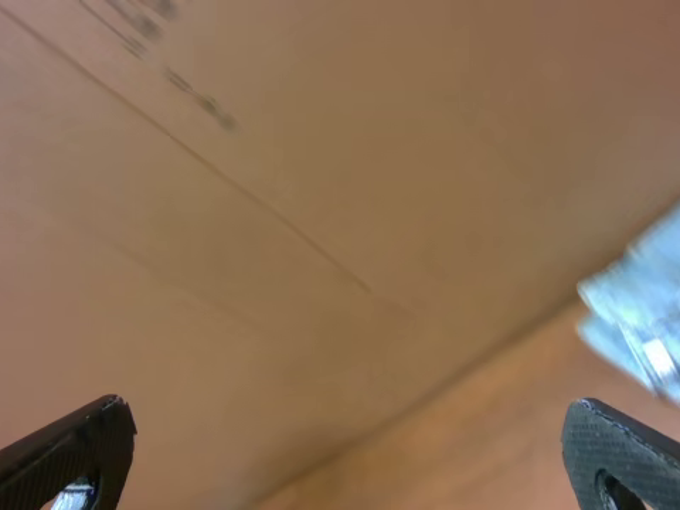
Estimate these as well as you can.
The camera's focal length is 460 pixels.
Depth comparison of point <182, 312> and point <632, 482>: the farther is point <182, 312>.
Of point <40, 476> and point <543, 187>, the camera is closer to point <40, 476>.
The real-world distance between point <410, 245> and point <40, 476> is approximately 52.3 cm.
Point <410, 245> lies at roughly 57.3 cm from the camera.
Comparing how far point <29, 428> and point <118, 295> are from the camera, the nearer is point <118, 295>.
